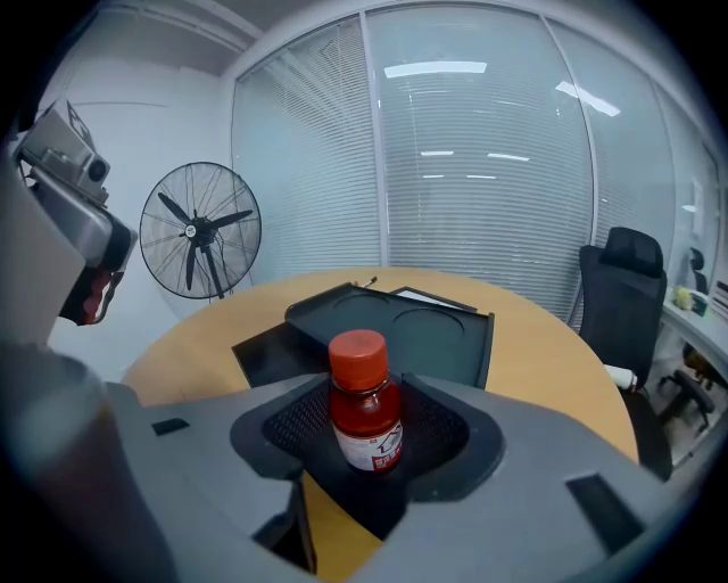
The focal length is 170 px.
**what depth is the small bottle @ x=364, y=412 at
1: 18.8 centimeters
2: 9.1 centimeters
3: 4.4 centimeters
4: 2.1 centimeters**
2: 9.1 centimeters

**For this image, determine the depth of pixel x=338, y=156.
1: 34.1 centimeters
2: 73.3 centimeters**
2: 73.3 centimeters

**What's the camera's distance to pixel x=284, y=294?
1: 11.6 centimeters
2: 24.6 centimeters
3: 52.1 centimeters**
3: 52.1 centimeters

**Estimate the real-world distance between pixel x=281, y=257 and the small bottle @ x=364, y=412.
1: 193.8 centimeters
2: 69.5 centimeters
3: 116.1 centimeters**
3: 116.1 centimeters

